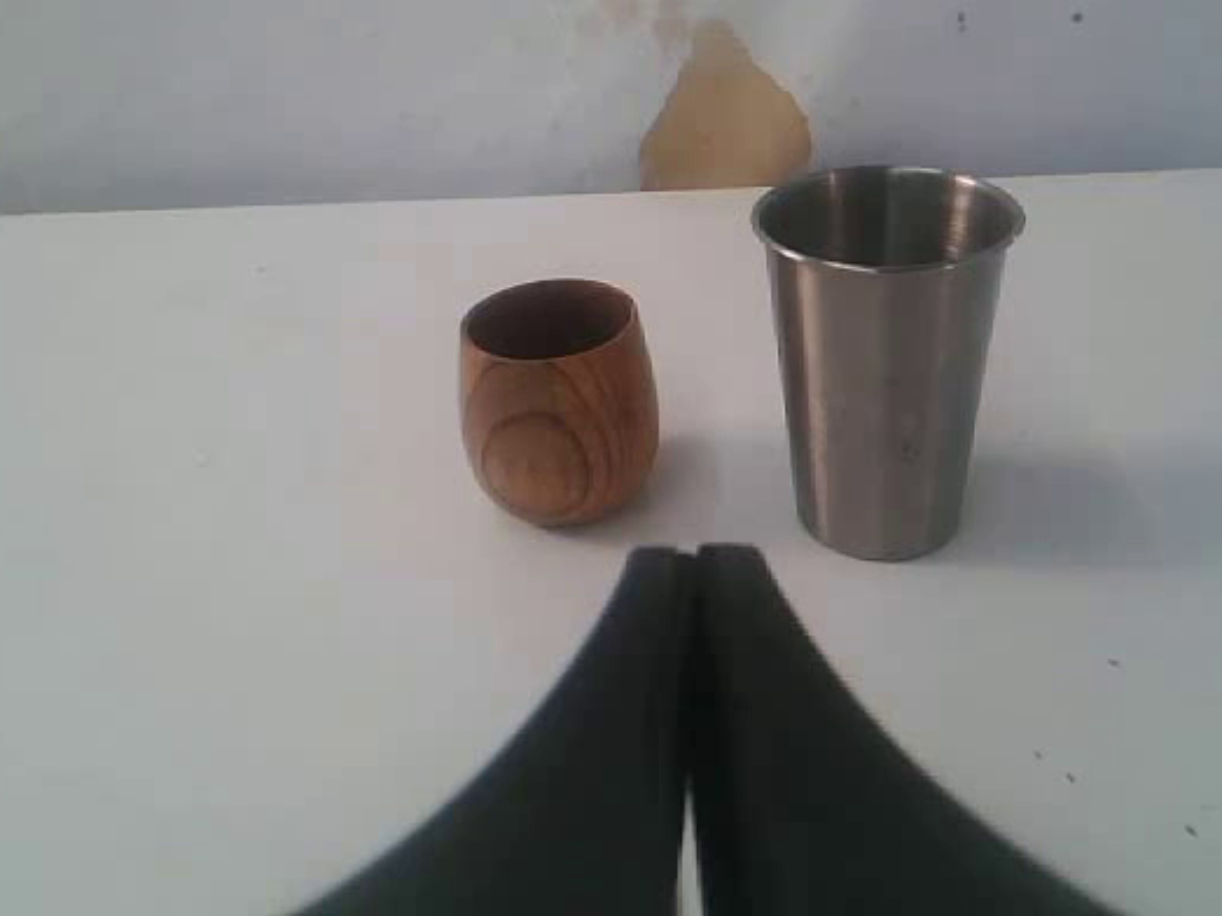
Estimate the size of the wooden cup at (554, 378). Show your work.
Real span ~ 9.3 cm
Edges: (544, 280), (571, 524)
Span in pixels = sqrt((571 - 544)**2 + (524 - 280)**2) = 245 px
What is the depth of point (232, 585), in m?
0.399
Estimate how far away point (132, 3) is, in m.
0.682
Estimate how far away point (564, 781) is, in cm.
7.4
